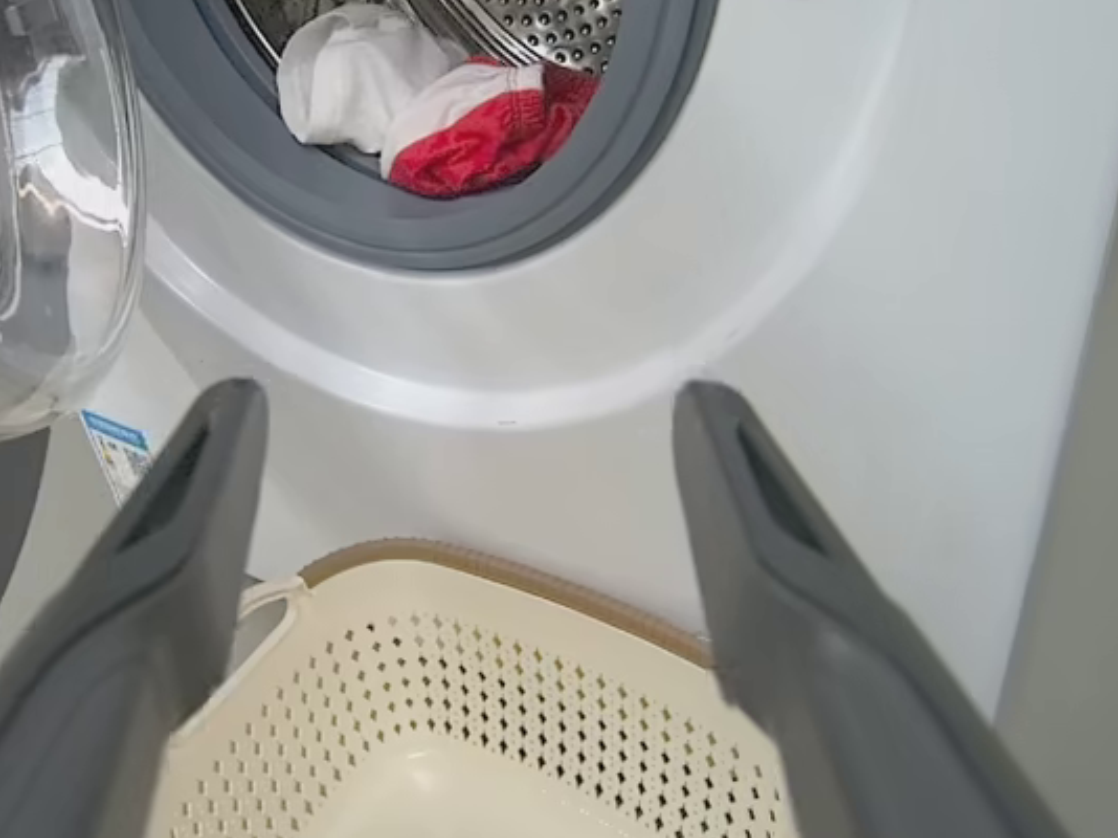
To grab the white garment seen at 359,59, should the gripper move toward the left or right side of the image?
A: left
B: right
A
Where should a robot be, right or left of the white garment seen at 359,59, to push it away from the side edge of the picture it's nearest?
A: left
B: right
A
